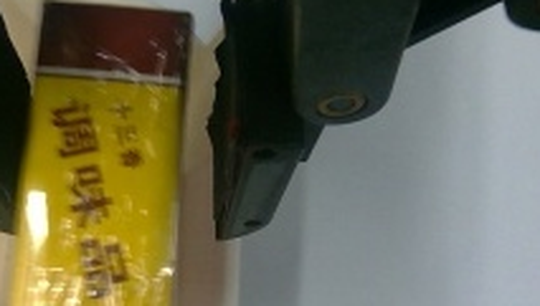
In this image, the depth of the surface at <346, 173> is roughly 22.5 cm.
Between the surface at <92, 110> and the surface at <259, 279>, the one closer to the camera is the surface at <92, 110>.
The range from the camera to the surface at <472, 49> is 25.3 cm.
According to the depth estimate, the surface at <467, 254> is 23.0 cm from the camera.
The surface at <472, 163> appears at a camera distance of 24.0 cm.
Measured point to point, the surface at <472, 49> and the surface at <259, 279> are 13.4 cm apart.
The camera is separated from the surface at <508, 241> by 23.6 cm.
